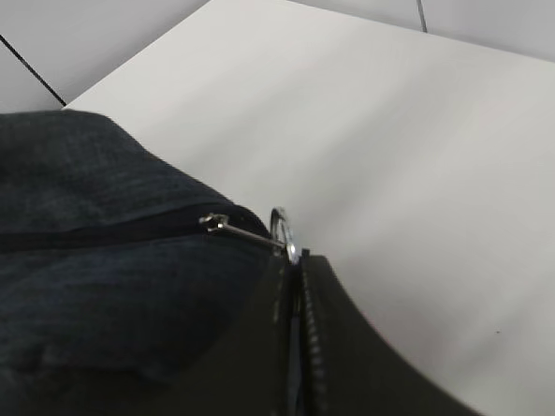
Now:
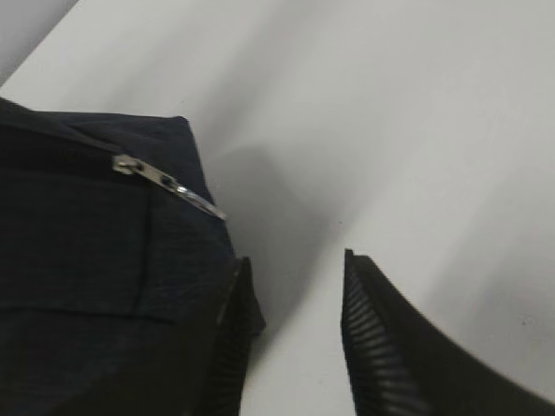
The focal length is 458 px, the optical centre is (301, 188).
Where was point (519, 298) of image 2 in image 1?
out of view
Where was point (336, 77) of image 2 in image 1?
[471, 158]
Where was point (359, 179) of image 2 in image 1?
[502, 278]
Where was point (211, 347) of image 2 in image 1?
on the gripper
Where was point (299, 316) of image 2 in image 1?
out of view
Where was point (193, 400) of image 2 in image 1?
on the gripper
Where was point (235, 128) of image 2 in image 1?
[351, 186]
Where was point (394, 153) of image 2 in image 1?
[544, 259]
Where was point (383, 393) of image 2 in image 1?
on the gripper
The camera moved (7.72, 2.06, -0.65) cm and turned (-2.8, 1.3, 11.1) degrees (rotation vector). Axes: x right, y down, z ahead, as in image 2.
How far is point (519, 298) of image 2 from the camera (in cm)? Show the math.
Same point in image 1: out of view, so can't triangulate
Depth by eye ≈ 18.9 cm
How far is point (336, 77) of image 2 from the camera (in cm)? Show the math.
Same point in image 1: (471, 158)
Lens distortion: small
With the camera's turn undone = (471, 158) rotated by (2.8, -1.3, -11.1) degrees = (449, 105)
Disparity in x = 449 - 336 = 113 px
Pixels from centre = 449 - 301 = 148 px
Depth = (focal length × move right - pixels from centre × move ahead) / disparity = (458 × 7.72 - 148 × (-0.65)) / 113 = (3535.76 - (-96.2)) / 113 = 3631.96 / 113 = 32.1 cm
